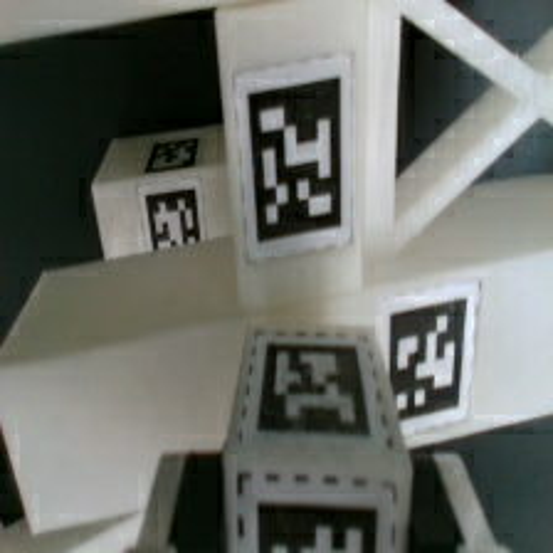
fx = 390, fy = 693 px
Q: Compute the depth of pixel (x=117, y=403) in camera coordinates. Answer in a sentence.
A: It's about 10.4 centimeters away.
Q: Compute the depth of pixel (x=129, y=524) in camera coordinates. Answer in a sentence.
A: It's about 19.2 centimeters away.
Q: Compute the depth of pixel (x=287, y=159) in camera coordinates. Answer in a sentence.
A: It's about 9.3 centimeters away.
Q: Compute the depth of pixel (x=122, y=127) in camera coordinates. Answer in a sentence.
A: It's about 18.1 centimeters away.
